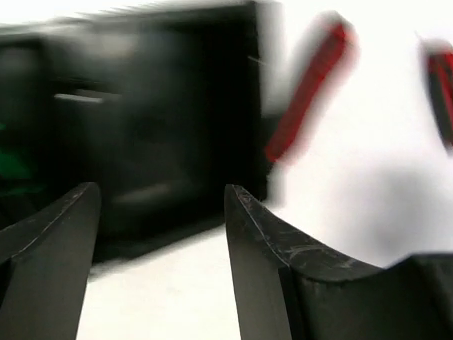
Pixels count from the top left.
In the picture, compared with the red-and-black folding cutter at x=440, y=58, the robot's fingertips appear lower.
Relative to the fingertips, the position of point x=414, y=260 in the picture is lower.
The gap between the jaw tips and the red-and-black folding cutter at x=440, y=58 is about 42.5 centimetres.
